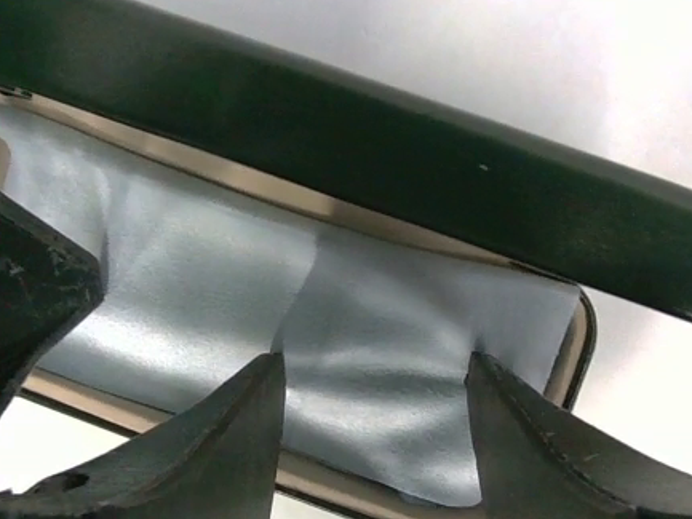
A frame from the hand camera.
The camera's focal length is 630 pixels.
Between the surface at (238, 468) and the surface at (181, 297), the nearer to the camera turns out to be the surface at (238, 468).
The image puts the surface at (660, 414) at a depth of 14.7 centimetres.
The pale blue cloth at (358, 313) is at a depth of 14.9 centimetres.
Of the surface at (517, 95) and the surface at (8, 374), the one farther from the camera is the surface at (517, 95).
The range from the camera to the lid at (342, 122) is 9.9 centimetres.
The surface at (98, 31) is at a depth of 10.2 centimetres.
